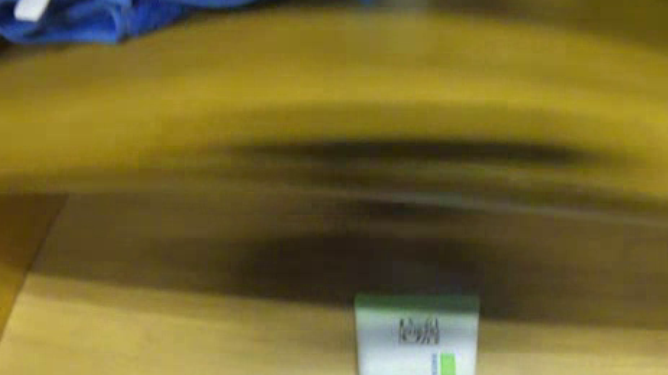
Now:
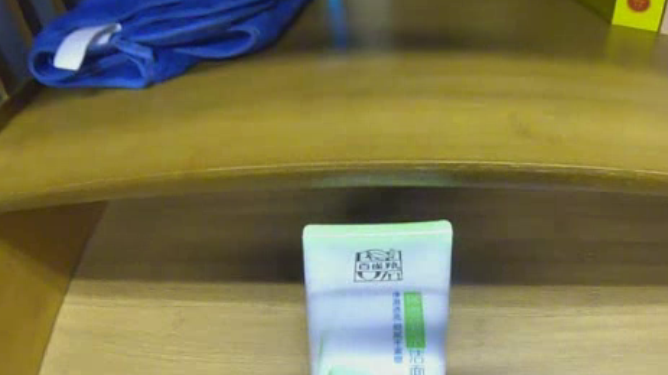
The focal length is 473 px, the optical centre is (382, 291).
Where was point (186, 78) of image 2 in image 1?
[173, 32]
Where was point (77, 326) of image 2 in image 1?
[30, 333]
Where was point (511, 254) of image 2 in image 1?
[558, 285]
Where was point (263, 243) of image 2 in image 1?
[259, 244]
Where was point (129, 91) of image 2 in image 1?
[101, 47]
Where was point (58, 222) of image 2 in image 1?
[15, 208]
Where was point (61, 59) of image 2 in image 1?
[23, 8]
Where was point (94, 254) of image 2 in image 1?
[56, 244]
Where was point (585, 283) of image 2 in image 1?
[643, 324]
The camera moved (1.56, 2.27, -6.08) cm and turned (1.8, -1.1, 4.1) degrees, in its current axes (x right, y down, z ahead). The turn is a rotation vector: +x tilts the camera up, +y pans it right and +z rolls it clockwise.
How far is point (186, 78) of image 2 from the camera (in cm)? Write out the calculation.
In image 1: (173, 32)
Lens distortion: too large to triangulate
Estimated depth ≈ 22.6 cm
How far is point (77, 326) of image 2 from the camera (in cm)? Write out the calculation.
In image 1: (30, 333)
Lens distortion: too large to triangulate
Estimated depth ≈ 29.1 cm
